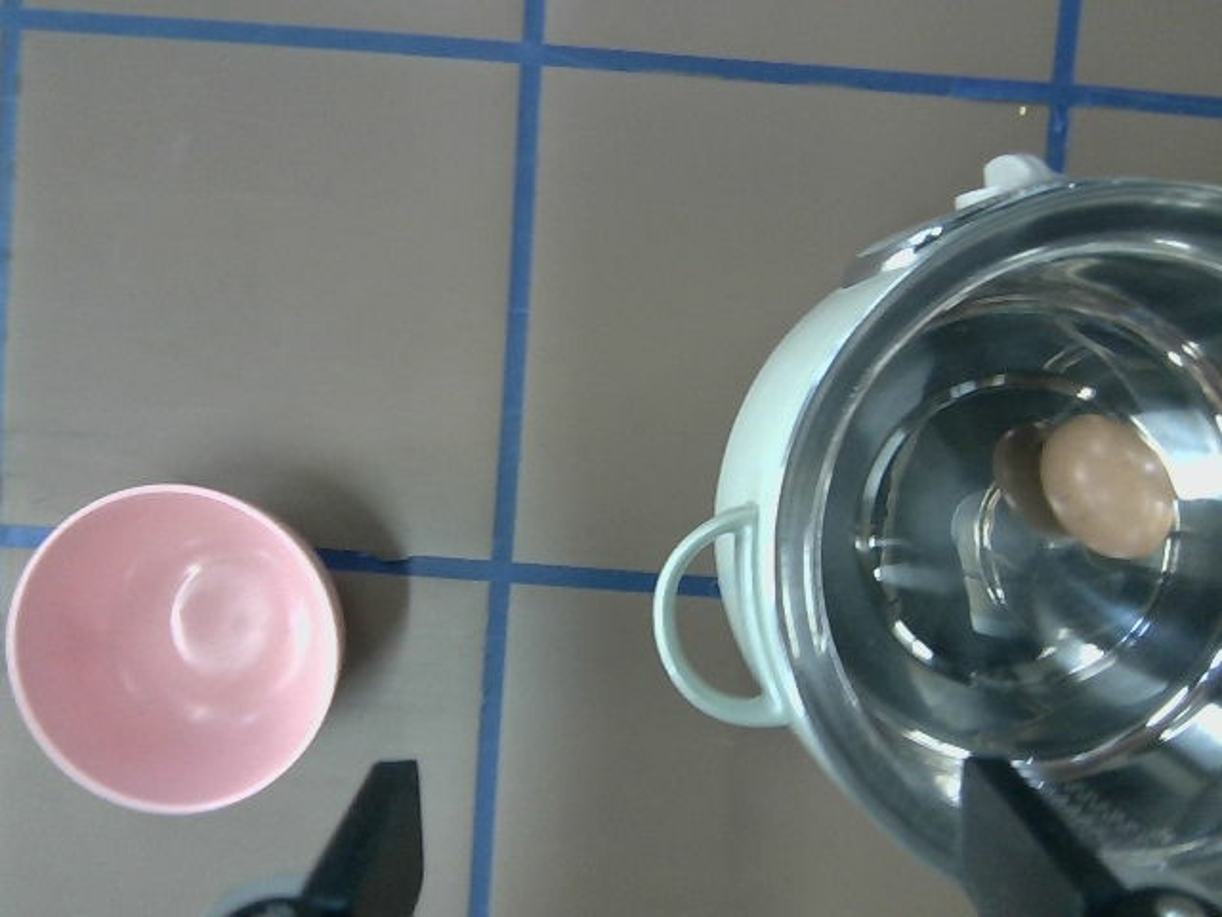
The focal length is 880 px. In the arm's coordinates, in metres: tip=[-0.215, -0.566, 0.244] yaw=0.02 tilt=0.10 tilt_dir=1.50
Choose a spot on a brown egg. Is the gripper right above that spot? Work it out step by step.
Brown egg: pixel (1110, 491)
Spot straight below the gripper: (639, 584)
Gap right in the picture ~ 0.177 m
Gap up in the picture ~ 0.043 m
Picture right, in the arm's axes = (cos(yaw), sin(yaw)) = (cos(0.02), sin(0.02)) = (1.000, 0.020)
Picture up, in the arm's axes = (-sin(yaw), cos(yaw)) = (-0.020, 1.000)
Move = gap right * picture right + gap up * picture up = 0.177 * (1.000, 0.020) + 0.043 * (-0.020, 1.000) = (0.176, 0.047) m
Goal = tip + move = (-0.215, -0.566) + (0.176, 0.047) = (-0.039, -0.519) m
Length of the move = sqrt(0.176**2 + 0.047**2) = 0.182 m
Lined up (within 0.02 m)? 0.182 >= 0.02, so no
